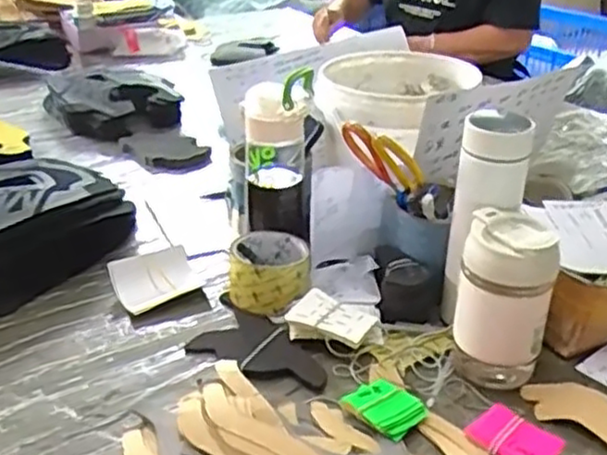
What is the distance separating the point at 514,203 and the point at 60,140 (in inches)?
33.35

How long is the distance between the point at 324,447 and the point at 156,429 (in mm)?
146

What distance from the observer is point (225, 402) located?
0.589m

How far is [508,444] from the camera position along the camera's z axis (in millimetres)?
579

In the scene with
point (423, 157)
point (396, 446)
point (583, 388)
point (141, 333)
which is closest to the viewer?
point (396, 446)

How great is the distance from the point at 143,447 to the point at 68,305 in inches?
9.72

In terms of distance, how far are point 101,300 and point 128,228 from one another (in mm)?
123

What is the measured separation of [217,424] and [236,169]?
386mm

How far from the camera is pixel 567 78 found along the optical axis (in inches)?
36.45

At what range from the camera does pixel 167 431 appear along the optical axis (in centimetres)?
59.4

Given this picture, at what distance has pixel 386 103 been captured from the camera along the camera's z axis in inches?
32.78

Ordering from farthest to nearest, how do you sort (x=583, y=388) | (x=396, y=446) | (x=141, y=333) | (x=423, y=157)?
(x=423, y=157) → (x=141, y=333) → (x=583, y=388) → (x=396, y=446)

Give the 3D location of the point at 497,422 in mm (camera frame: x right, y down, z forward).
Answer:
(164, 164, 595)

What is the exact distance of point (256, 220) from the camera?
806 millimetres

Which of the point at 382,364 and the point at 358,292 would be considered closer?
the point at 382,364

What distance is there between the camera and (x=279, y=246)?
81.1cm

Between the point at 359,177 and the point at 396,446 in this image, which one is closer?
the point at 396,446

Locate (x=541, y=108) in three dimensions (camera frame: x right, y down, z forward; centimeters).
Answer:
(30.9, -15.4, 91.6)

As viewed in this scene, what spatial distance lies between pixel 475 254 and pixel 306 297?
7.54 inches

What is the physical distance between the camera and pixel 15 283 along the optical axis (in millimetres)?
812

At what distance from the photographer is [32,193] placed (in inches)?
32.77

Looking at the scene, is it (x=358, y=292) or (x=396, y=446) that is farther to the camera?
(x=358, y=292)

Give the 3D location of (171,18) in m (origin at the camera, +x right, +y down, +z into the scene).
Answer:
(-0.323, -0.511, 1.733)
